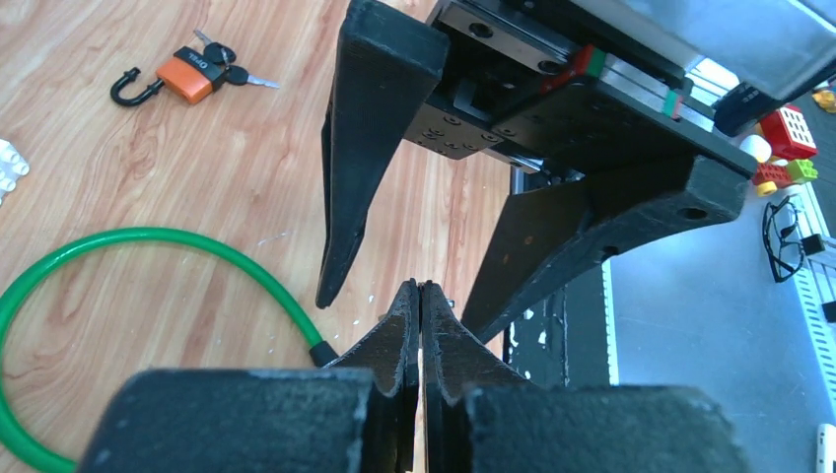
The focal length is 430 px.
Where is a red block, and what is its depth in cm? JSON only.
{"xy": [785, 128], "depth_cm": 69.0}
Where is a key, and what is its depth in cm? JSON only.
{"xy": [239, 78], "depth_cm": 43.4}
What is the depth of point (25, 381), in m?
0.29
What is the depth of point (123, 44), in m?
0.41
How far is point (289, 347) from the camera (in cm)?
35.3
